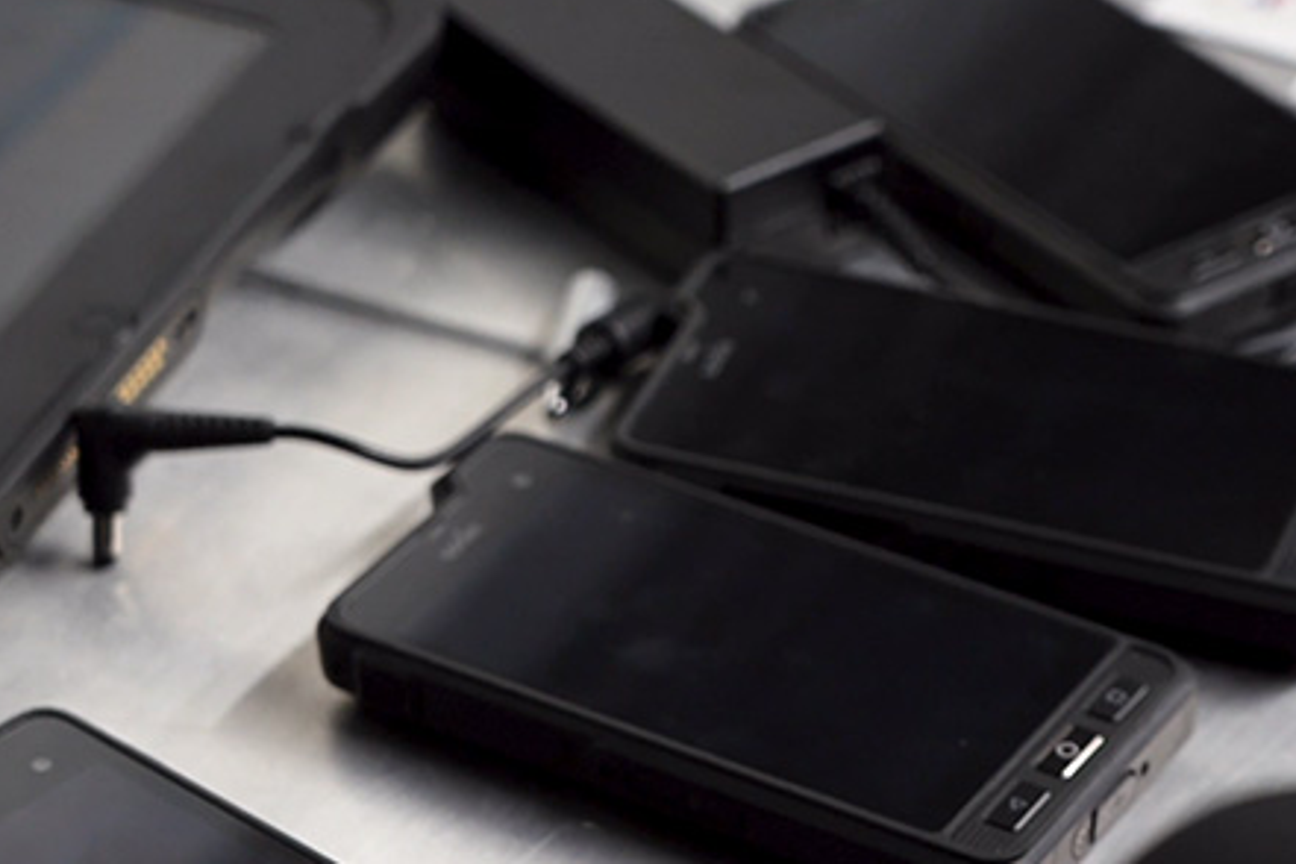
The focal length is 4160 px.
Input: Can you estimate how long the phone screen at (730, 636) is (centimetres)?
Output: Approximately 11.8 cm
